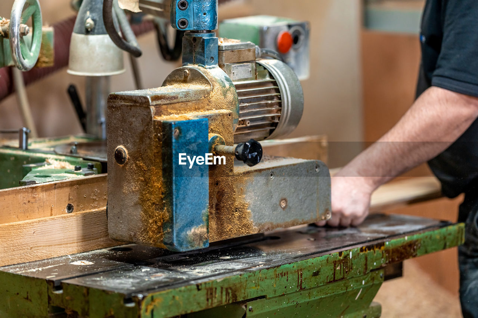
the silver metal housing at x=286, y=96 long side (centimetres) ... 13
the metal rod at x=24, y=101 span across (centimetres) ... 2
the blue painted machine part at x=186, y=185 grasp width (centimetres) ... 7
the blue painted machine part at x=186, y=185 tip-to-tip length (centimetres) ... 21
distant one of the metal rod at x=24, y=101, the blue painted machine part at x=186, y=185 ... metal rod
